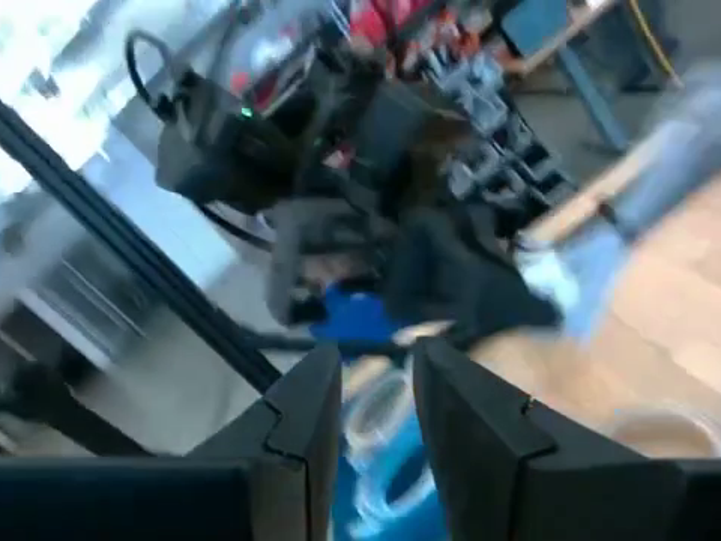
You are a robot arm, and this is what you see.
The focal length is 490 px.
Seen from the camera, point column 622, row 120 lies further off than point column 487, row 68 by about 76 cm.
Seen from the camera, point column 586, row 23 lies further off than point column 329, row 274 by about 188 cm.
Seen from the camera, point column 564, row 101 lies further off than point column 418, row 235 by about 349 cm.
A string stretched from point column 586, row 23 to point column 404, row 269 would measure 234 cm.
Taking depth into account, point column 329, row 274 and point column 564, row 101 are 402 cm apart.
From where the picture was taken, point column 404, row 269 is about 25 cm away.
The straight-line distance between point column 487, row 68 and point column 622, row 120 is 123 cm.
